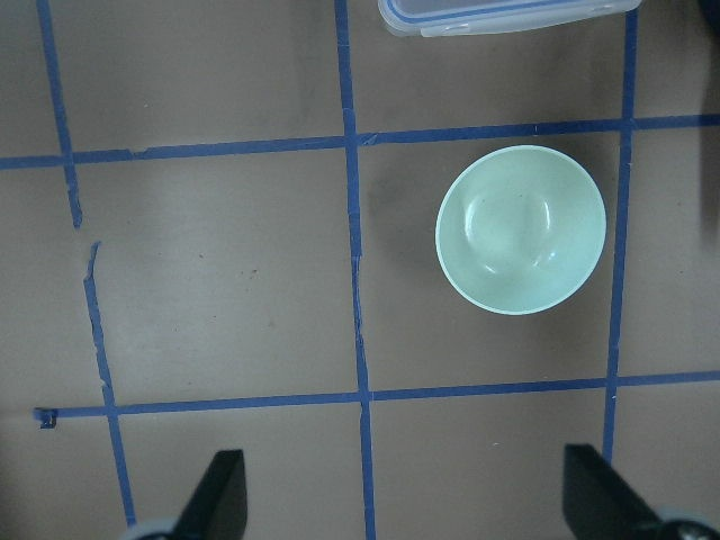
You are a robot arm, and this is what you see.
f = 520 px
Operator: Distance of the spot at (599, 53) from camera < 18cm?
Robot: No.
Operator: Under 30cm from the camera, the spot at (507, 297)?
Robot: No.
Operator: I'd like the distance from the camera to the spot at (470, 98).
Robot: 44cm.
